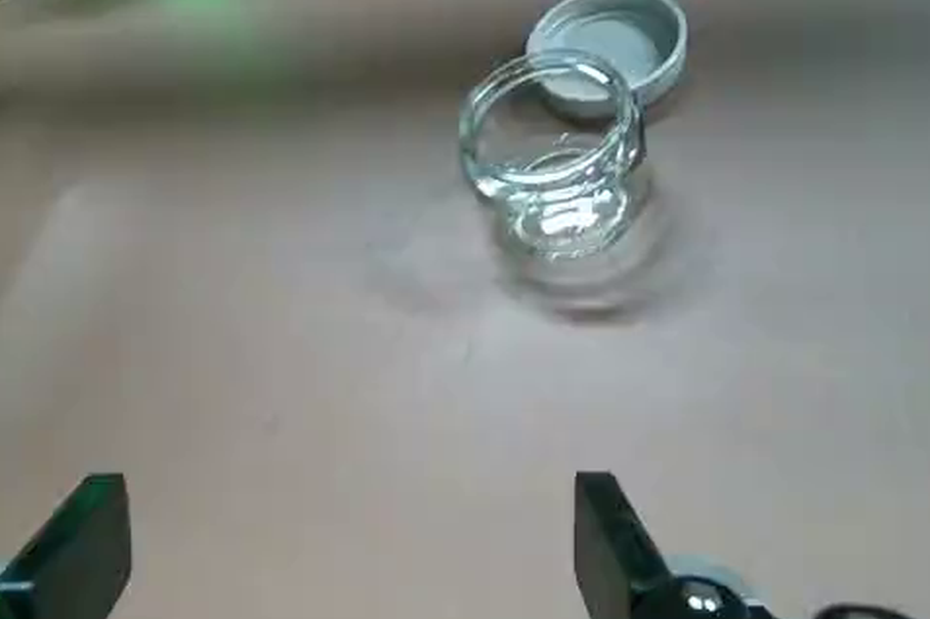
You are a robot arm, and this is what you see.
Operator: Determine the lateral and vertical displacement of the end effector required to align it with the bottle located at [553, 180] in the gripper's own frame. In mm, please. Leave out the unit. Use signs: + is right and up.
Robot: [+77, +48]
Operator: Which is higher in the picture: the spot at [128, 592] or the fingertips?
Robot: the fingertips
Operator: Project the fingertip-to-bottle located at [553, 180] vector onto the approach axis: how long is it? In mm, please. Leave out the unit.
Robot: 193
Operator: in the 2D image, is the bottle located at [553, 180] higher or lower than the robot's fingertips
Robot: higher
